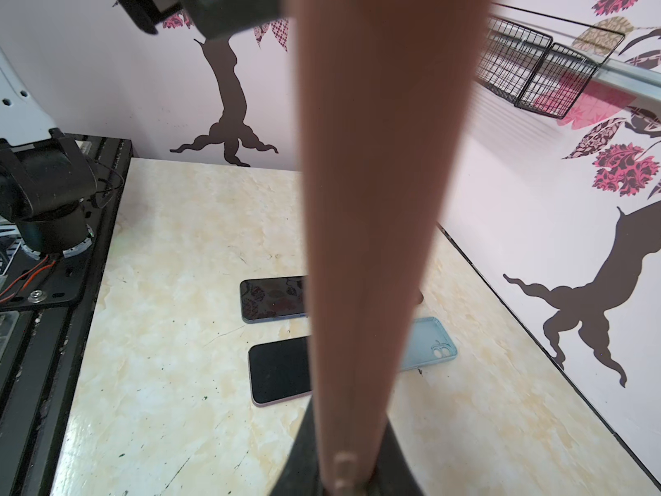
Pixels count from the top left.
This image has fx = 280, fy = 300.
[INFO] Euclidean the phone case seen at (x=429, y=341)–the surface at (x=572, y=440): 242mm
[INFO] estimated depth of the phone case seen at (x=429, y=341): 465mm
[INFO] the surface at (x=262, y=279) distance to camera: 455mm
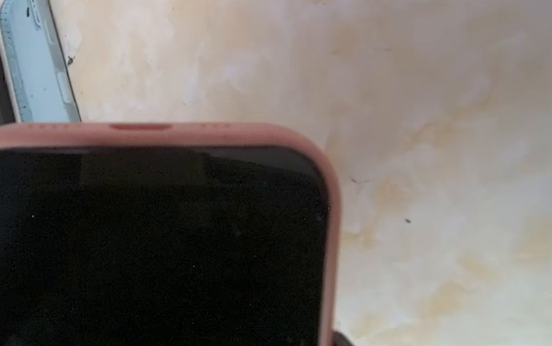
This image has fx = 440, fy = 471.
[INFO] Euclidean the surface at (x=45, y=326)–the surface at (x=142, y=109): 183mm
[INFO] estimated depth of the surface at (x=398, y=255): 182mm
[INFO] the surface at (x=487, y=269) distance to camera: 168mm
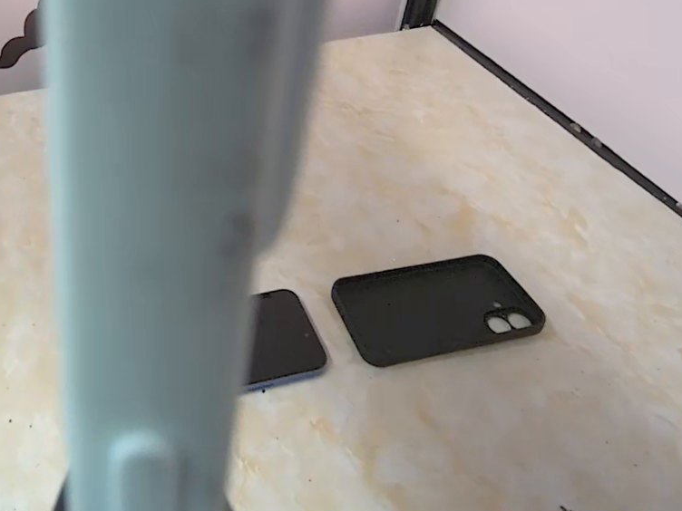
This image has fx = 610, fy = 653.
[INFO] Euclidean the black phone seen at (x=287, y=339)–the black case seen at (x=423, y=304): 119mm
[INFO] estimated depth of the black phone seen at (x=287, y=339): 491mm
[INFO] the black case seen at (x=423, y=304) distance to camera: 549mm
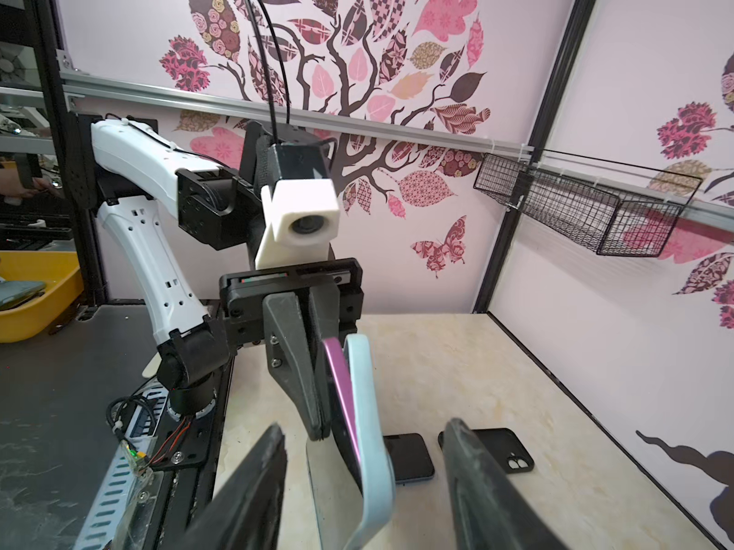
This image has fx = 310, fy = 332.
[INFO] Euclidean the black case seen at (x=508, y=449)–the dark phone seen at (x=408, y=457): 186mm
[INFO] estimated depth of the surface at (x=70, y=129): 371mm
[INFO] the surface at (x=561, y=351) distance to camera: 762mm
